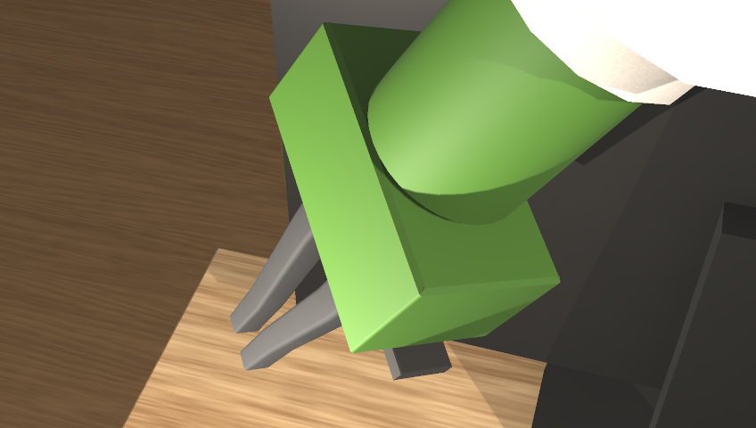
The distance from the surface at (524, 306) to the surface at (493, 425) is 47.7 centimeters.
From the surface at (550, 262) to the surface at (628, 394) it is 51.4 centimeters.
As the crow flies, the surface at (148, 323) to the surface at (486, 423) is 118.9 centimeters.
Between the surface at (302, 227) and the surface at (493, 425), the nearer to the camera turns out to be the surface at (302, 227).
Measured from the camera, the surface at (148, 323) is 187.8 centimeters away.
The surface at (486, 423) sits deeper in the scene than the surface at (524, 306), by 45.7 centimeters.
